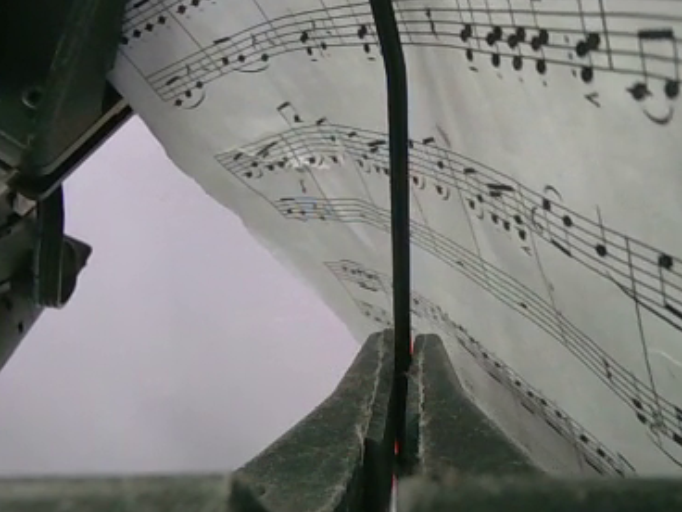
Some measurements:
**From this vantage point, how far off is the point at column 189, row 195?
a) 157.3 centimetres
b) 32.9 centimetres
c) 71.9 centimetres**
c

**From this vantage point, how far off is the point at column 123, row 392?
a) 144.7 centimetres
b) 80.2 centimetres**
b

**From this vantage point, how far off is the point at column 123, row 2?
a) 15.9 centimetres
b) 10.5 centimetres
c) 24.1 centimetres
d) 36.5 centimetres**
a

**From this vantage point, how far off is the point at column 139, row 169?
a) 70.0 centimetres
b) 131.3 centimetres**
a

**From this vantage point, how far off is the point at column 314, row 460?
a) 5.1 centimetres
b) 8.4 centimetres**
b

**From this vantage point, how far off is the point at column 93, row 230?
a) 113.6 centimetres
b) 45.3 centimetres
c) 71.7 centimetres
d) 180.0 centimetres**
c

